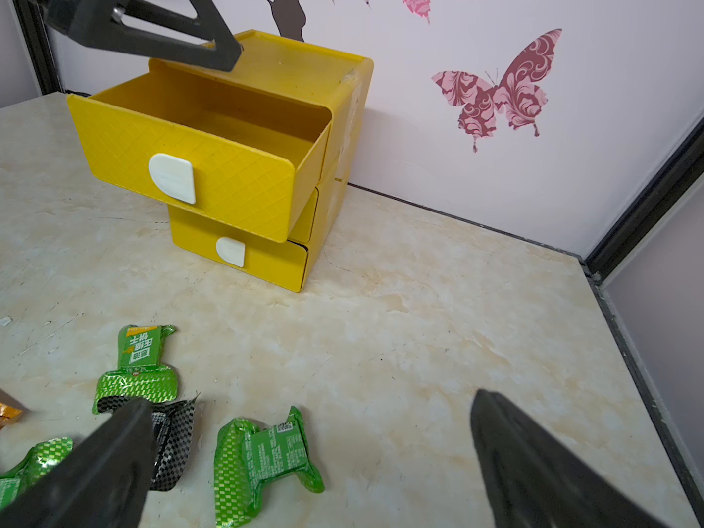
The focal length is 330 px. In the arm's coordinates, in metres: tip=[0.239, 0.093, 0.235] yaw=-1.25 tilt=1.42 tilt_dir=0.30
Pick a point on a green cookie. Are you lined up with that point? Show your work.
Green cookie: pixel (262, 456)
Going straight down, the gripper lands: below the picture
Offset right in the picture ≈ -0.016 m
Offset up in the picture ≈ 0.071 m
Picture right, in the arm's axes = (cos(yaw), sin(yaw)) = (cos(-1.25), sin(-1.25)) = (0.315, -0.949)
Picture up, in the arm's axes = (-sin(yaw), cos(yaw)) = (0.949, 0.315)
Move = offset right × picture right + offset up × picture up = -0.016 × (0.315, -0.949) + 0.071 × (0.949, 0.315) = (0.062, 0.038) m
Goal = tip + move = (0.239, 0.093) + (0.062, 0.038) = (0.301, 0.131) m
Length of the move = √(0.062² + 0.038²) = 0.073 m
Lined up (within 0.02 m)? 0.073 ≥ 0.02, so no
